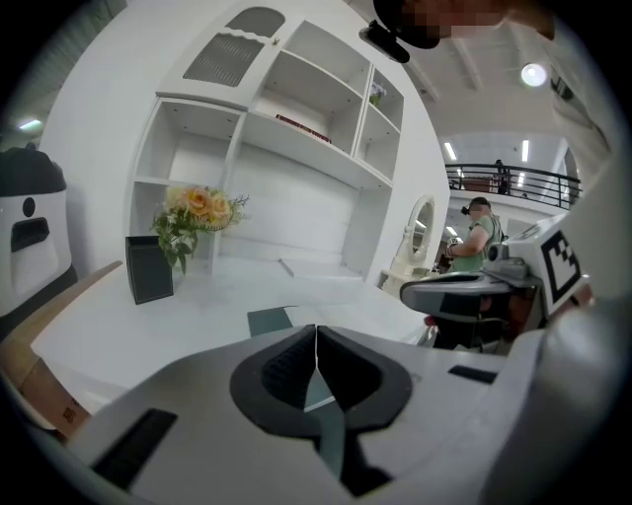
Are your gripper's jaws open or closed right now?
Closed, or nearly so
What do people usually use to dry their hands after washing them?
A towel
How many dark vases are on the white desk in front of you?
There is one dark vase on the desk.
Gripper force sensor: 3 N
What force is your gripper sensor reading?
The gripper force sensor reads 3 N.
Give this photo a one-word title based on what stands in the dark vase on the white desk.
Flowers
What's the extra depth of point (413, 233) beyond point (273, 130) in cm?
87 cm, approximately.
